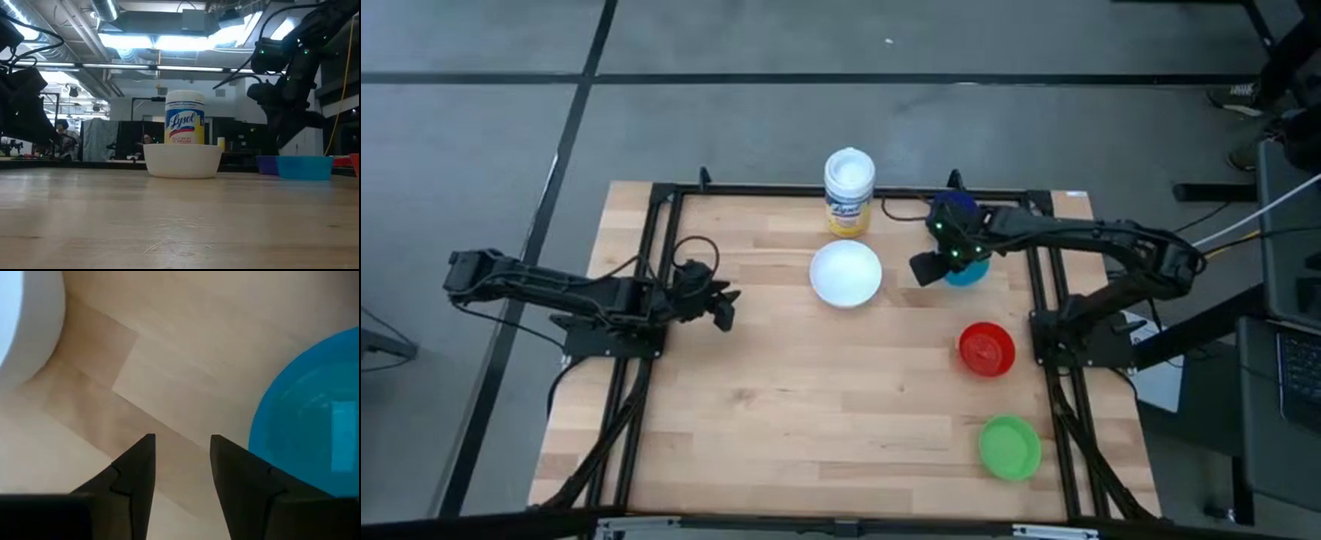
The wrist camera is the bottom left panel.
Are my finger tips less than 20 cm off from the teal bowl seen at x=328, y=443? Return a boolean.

True

